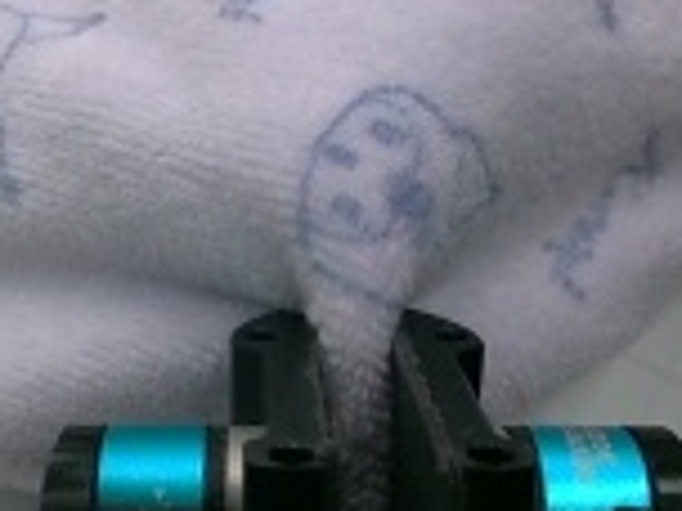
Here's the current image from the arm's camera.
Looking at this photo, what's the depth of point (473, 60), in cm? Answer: The camera is 12 centimetres from point (473, 60).
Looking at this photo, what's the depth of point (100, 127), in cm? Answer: The camera is 11 centimetres from point (100, 127).
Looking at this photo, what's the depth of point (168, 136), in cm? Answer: The camera is 11 centimetres from point (168, 136).
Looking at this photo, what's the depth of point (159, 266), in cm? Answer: The camera is 12 centimetres from point (159, 266).
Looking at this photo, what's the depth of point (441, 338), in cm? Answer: The camera is 11 centimetres from point (441, 338).
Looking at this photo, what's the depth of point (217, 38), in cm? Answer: The camera is 12 centimetres from point (217, 38).
